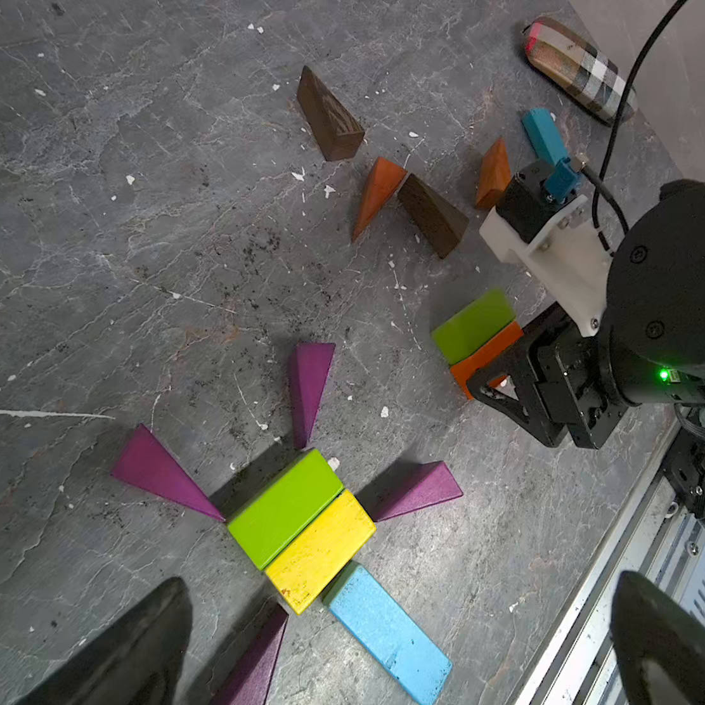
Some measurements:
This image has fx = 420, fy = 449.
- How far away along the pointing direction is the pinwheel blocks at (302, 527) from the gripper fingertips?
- 10.8 cm.
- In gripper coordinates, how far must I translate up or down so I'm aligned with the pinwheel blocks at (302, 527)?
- 9.2 cm down.
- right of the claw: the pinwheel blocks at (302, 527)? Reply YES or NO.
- NO.
